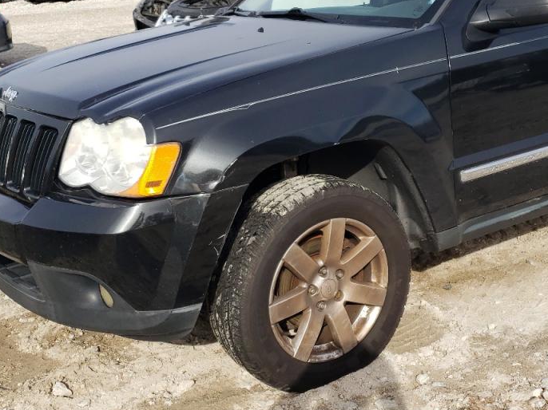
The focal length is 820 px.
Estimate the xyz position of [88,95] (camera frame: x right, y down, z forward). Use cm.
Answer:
(-67, -40, 303)

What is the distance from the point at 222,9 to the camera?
444 cm

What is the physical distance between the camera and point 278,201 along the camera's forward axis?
116 inches

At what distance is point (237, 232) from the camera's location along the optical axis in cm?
298

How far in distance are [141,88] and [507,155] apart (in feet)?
5.18

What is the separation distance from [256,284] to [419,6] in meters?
1.41

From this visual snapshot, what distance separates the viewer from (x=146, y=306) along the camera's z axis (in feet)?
9.48

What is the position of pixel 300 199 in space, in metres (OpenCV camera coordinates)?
(0.10, -0.02, 2.93)

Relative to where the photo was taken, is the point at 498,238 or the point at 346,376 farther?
the point at 498,238

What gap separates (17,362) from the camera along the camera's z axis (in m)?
3.65

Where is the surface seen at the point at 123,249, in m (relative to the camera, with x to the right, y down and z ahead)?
(-0.49, 0.14, 2.78)

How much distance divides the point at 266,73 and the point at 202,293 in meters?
0.81

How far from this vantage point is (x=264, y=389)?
10.8ft

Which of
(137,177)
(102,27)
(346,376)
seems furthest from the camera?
(102,27)

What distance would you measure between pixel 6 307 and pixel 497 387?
7.74ft

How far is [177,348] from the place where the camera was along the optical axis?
364cm

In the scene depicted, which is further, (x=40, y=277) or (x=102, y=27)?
(x=102, y=27)

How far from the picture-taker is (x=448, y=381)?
10.6 feet

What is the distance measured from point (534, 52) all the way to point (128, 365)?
2.19 m

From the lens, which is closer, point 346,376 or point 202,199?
point 202,199

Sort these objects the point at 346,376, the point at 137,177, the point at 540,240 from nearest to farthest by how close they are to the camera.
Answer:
the point at 137,177 → the point at 346,376 → the point at 540,240

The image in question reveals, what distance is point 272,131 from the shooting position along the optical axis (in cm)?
289

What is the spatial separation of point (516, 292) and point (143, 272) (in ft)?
6.42
